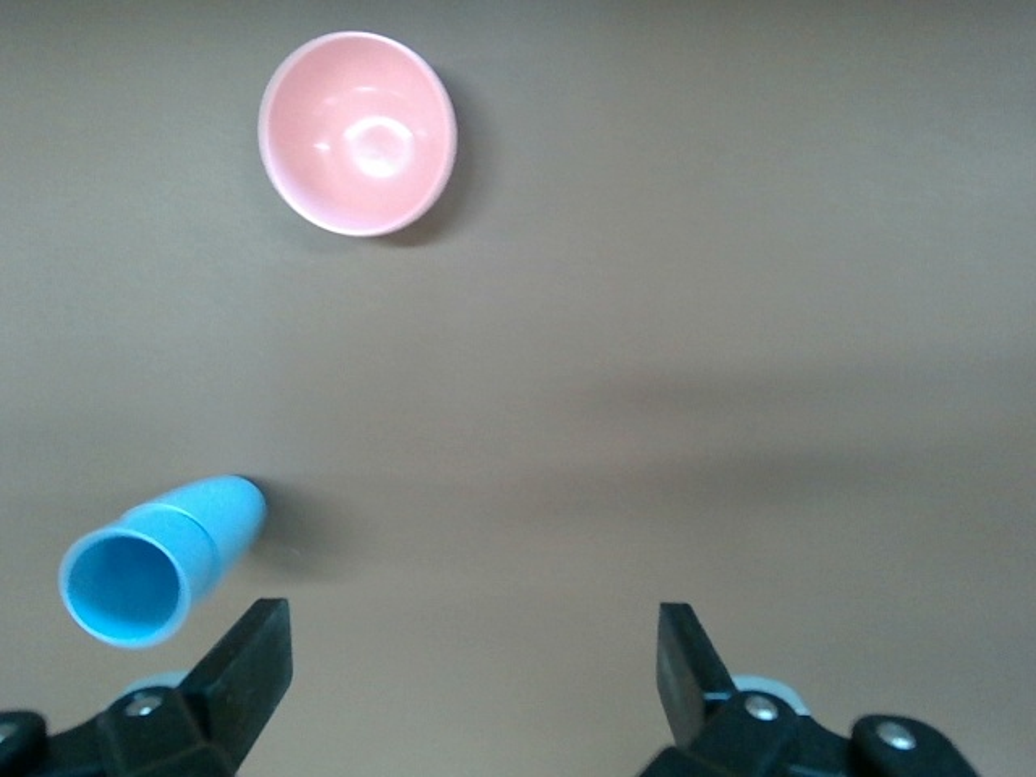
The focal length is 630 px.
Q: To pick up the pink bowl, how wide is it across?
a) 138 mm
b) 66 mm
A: a)
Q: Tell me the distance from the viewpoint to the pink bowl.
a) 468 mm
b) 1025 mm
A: a)
